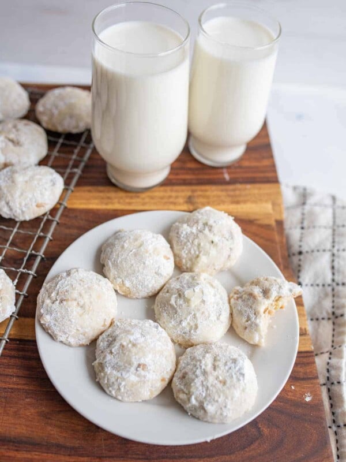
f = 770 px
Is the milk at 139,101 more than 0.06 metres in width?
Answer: Yes.
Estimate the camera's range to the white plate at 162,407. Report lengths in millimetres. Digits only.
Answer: 526
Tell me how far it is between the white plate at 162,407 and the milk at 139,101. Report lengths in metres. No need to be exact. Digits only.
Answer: 0.23
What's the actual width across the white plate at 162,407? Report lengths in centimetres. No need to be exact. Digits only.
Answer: 18
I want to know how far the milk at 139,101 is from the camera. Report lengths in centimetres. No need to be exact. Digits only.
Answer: 59
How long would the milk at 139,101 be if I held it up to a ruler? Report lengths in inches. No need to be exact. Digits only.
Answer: 5
